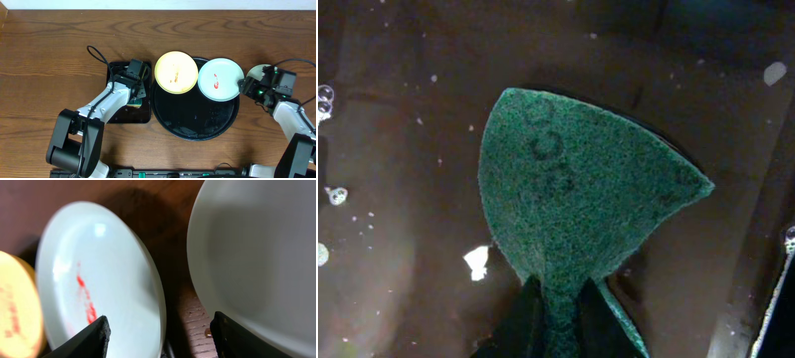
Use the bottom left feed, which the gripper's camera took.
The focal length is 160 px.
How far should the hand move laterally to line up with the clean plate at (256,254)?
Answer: Right: 7.5 cm
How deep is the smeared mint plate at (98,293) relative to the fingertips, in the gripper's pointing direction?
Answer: 9.0 cm
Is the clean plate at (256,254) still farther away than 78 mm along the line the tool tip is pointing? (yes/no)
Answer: No
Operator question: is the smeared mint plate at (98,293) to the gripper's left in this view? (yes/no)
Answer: Yes
